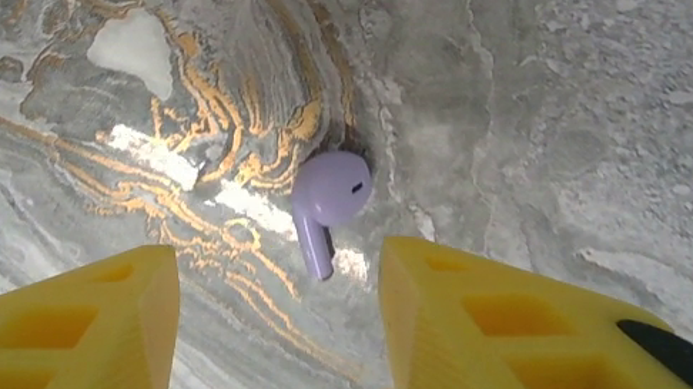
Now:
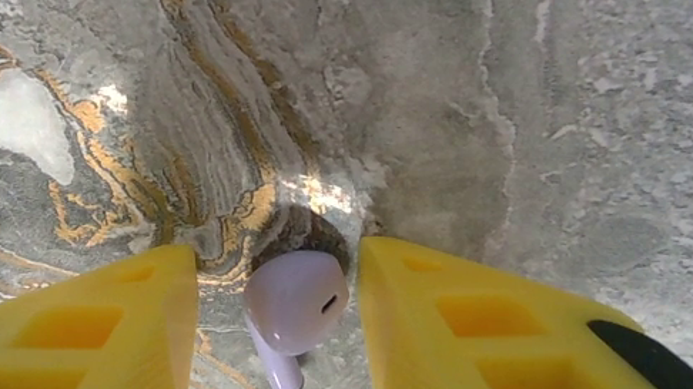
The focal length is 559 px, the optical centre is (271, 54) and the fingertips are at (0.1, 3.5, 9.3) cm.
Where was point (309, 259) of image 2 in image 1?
[343, 158]
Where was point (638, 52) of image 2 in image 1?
[575, 1]
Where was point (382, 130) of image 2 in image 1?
[399, 58]
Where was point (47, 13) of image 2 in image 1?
out of view
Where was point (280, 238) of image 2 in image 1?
[321, 146]
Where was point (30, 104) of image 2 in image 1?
[147, 36]
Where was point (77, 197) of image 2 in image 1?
[171, 111]
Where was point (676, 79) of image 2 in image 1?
[603, 21]
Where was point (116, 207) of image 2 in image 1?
[199, 119]
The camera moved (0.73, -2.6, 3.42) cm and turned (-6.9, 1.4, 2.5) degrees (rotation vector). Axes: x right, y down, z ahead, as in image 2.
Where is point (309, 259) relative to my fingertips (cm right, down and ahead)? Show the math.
Match in image 1: (343, 158)
Lens distortion: small
Without the rotation = (343, 158) rotated by (6.9, -1.4, -2.5) degrees = (331, 87)
Parallax in y = 87 − 259 = -172 px
Pixels from centre = 87 − 54 = 33 px
Depth = (focal length × move down − pixels from centre × move ahead) ÷ parallax = (559 × (-2.6) − 33 × 3.42) ÷ (-172) = (-1453.4 − 112.86) ÷ (-172) = -1566.26 ÷ (-172) = 9.1 cm
Right of the camera = (x − centre x) × depth ÷ focal length = (309 − 271) × 9.1 ÷ 559 = 0.6 cm
Down from the camera = (y − centre y) × depth ÷ focal length = (259 − 54) × 9.1 ÷ 559 = 3.3 cm
Offset = (right, down, depth) − fingertips = (0.6, 3.3, 9.1) − (0.1, 3.5, 9.3) = (0.5, -0.2, -0.2) cm
Between the fingers? yes
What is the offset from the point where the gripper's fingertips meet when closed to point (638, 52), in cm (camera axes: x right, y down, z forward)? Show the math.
Match in image 1: (575, 1)
Lens distortion: small
Without the rotation = (575, 1) rotated by (6.9, -1.4, -2.5) degrees = (559, -80)
Parallax in y = -80 − 52 = -132 px
Pixels from centre = -80 − 54 = -134 px
Depth = (focal length × move down − pixels from centre × move ahead) ÷ parallax = (559 × (-2.6) − (-134) × 3.42) ÷ (-132) = (-1453.4 − (-458.28)) ÷ (-132) = -995.12 ÷ (-132) = 7.5 cm
Right of the camera = (x − centre x) × depth ÷ focal length = (638 − 271) × 7.5 ÷ 559 = 4.9 cm
Down from the camera = (y − centre y) × depth ÷ focal length = (52 − 54) × 7.5 ÷ 559 = 0.0 cm
Offset = (right, down, depth) − fingertips = (4.9, 0.0, 7.5) − (0.1, 3.5, 9.3) = (4.8, -3.5, -1.8) cm
Between the fingers? no
